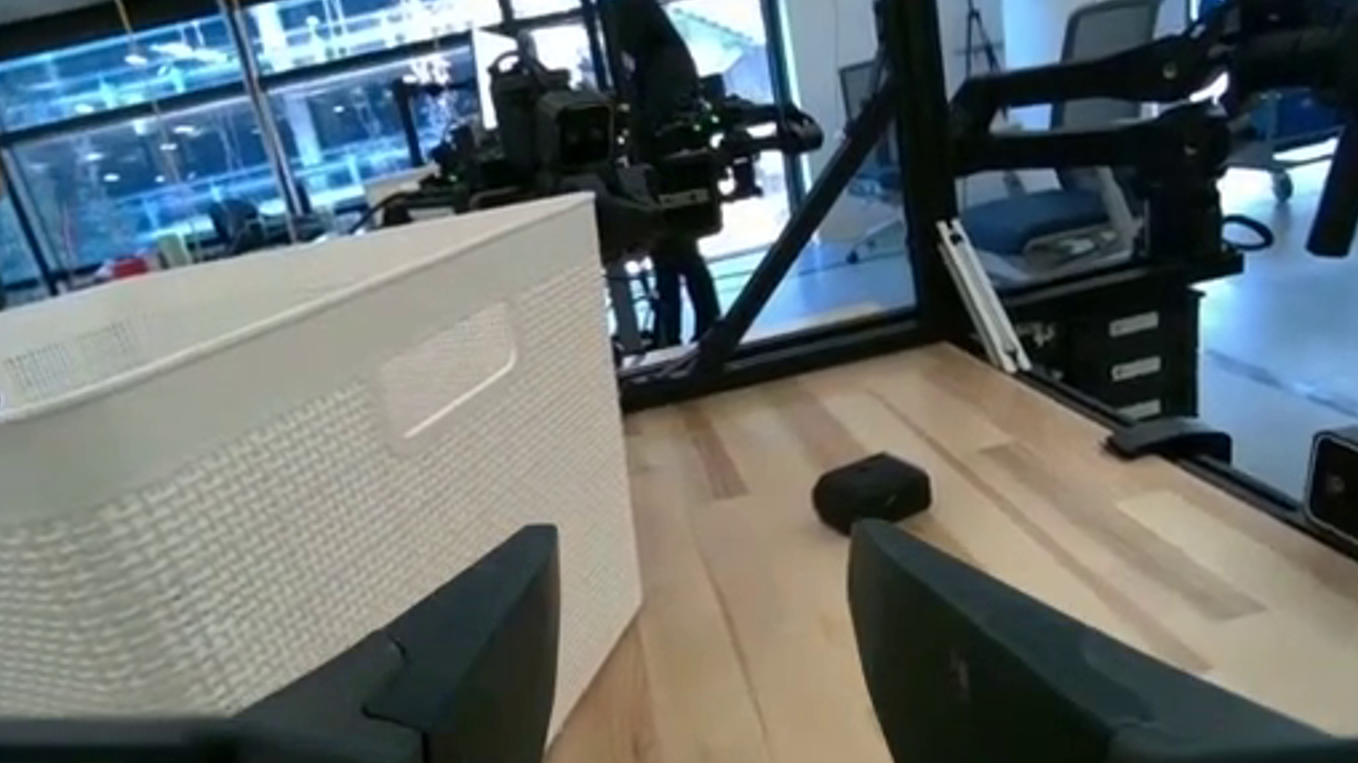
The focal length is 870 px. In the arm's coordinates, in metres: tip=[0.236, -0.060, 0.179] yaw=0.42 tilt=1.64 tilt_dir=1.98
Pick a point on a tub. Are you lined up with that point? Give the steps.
Tub: pixel (174, 537)
Where the gripper would land, going straight down: below the picture
Gap right in the picture ≈ -0.125 m
Gap up in the picture ≈ 0.088 m
Picture right, in the arm's axes = (cos(yaw), sin(yaw)) = (cos(0.42), sin(0.42)) = (0.913, 0.408)
Picture up, in the arm's axes = (-sin(yaw), cos(yaw)) = (-0.408, 0.913)
Move = gap right × picture right + gap up × picture up = -0.125 × (0.913, 0.408) + 0.088 × (-0.408, 0.913) = (-0.150, 0.029) m
New position = tip + move = (0.236, -0.060) + (-0.150, 0.029) = (0.086, -0.031) m
Length of the move = √((-0.150)² + 0.029²) = 0.153 m
Lined up (within 0.02 m)? 0.153 ≥ 0.02, so no
